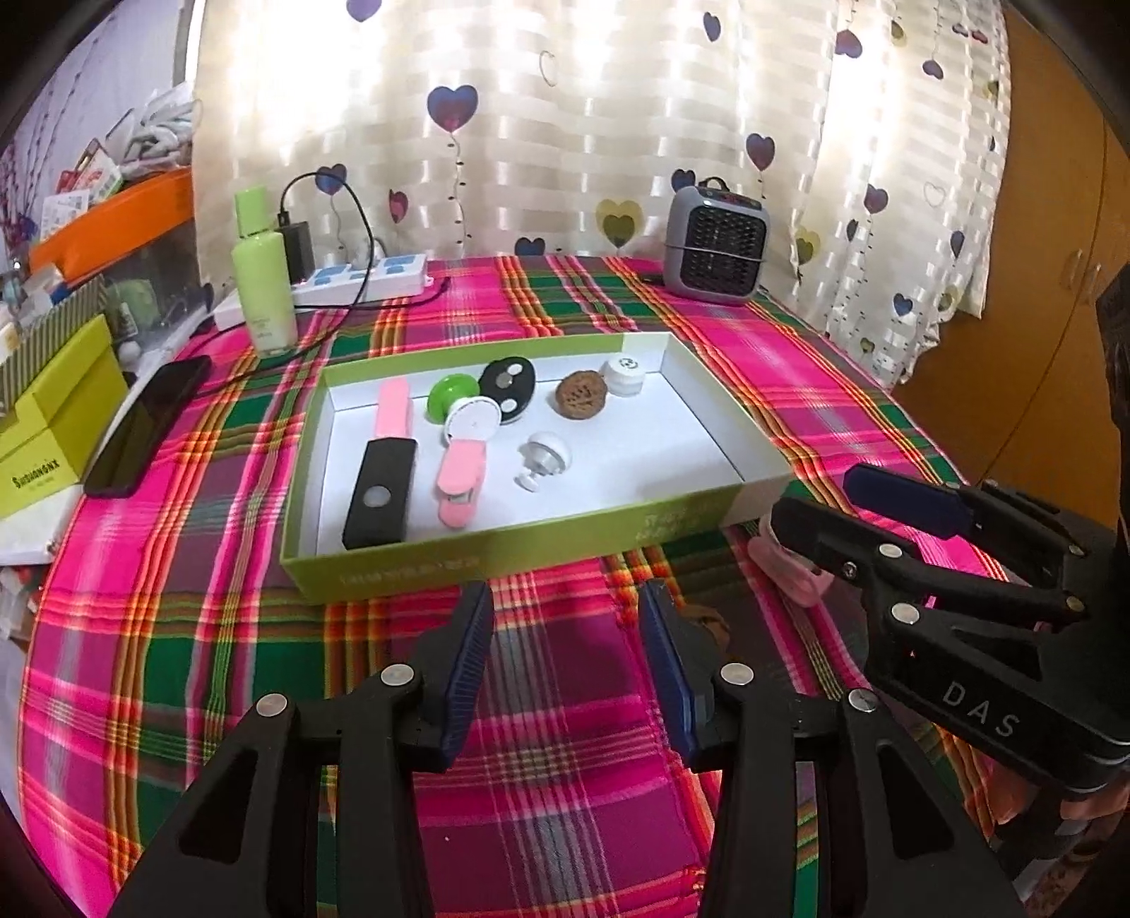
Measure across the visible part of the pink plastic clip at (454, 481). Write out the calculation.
Real size ~ 2.1 cm
Opposite edges: (438, 477), (481, 488)
Apparent size = sqrt((481 - 438)**2 + (488 - 477)**2) = 44 px
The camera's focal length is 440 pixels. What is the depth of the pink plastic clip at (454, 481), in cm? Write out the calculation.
Distance from the camera = focal length * real size / apparent size = 440 * 2.1 / 44 = 21.0 cm
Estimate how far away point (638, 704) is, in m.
0.152
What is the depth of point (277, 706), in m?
0.062
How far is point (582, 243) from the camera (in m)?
0.558
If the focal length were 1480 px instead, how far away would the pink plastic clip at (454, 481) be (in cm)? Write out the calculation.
Distance from the camera = focal length * real size / apparent size = 1480 * 2.1 / 44 = 70.6 cm
